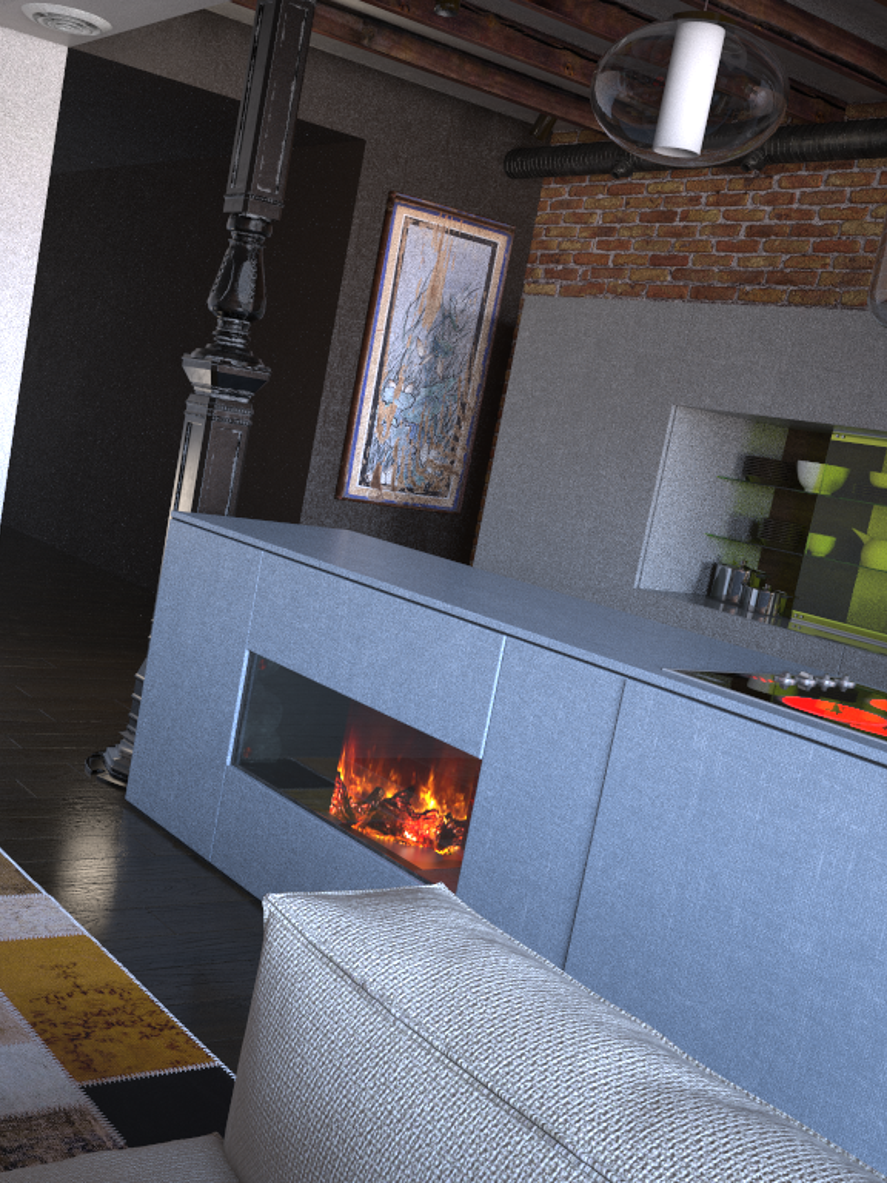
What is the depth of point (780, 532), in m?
5.334
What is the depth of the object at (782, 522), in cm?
534.1
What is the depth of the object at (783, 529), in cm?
534.5
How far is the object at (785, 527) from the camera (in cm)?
534.4
